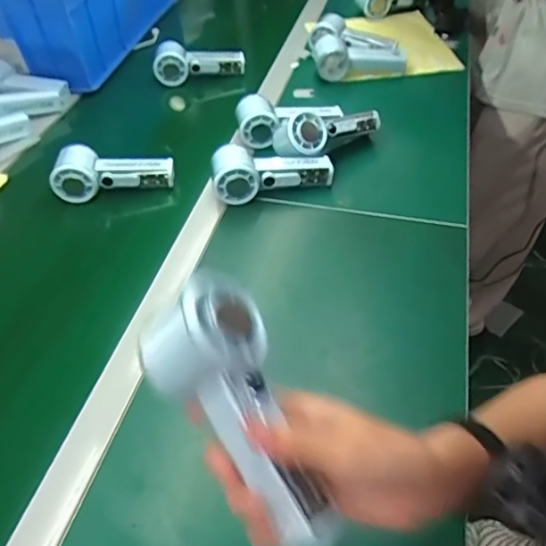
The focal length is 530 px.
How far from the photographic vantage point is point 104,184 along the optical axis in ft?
2.345

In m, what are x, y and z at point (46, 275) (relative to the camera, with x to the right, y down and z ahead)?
(-0.367, 0.004, 0.866)

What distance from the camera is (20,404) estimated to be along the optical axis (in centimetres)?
85.5

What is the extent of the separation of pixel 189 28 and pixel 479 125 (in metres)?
0.949

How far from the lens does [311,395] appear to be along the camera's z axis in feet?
1.027

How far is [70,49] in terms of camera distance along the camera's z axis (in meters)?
0.903

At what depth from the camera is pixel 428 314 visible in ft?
2.503

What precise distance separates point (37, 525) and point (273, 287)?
44.7 centimetres

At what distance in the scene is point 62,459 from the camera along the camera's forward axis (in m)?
0.419

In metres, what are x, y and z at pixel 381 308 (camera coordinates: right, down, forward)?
(0.155, 0.050, 0.764)

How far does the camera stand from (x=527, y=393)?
0.413m

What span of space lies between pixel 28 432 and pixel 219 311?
700 mm

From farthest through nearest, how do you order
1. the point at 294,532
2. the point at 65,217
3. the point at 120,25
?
the point at 120,25
the point at 65,217
the point at 294,532

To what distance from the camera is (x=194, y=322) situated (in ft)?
0.934

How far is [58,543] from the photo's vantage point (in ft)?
1.273

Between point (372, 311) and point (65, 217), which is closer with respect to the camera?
point (372, 311)

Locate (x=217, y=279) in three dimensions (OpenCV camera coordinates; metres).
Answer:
(-0.033, 0.004, 0.317)

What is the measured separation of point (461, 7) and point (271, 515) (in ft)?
4.097

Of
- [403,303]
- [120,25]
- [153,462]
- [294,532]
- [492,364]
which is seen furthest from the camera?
[492,364]

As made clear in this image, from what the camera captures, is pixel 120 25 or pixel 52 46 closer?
pixel 52 46

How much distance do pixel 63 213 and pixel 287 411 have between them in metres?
0.666

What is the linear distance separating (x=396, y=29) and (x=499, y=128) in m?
0.293

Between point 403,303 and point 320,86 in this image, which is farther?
point 320,86
